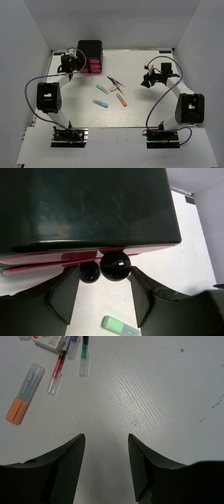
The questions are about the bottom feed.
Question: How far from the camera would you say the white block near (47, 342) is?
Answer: The estimated depth of the white block near (47, 342) from the camera is 246 millimeters.

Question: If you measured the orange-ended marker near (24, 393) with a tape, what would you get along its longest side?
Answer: In the real world, the longest dimension of the orange-ended marker near (24, 393) is about 117 millimeters.

